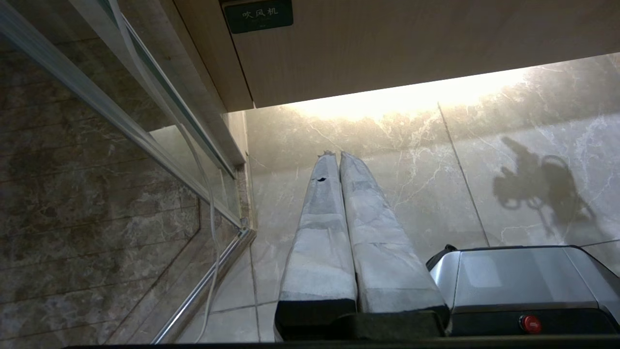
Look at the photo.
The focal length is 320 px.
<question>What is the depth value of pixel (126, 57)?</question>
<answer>Maybe 317 millimetres.</answer>
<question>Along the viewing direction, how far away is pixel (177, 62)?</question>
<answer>Roughly 453 millimetres.</answer>
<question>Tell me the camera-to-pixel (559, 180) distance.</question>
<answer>Pixel (559, 180) sits about 817 millimetres away.</answer>
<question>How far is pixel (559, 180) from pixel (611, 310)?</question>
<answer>Straight line: 437 millimetres.</answer>
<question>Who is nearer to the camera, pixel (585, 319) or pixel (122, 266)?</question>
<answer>Pixel (585, 319), I think.</answer>
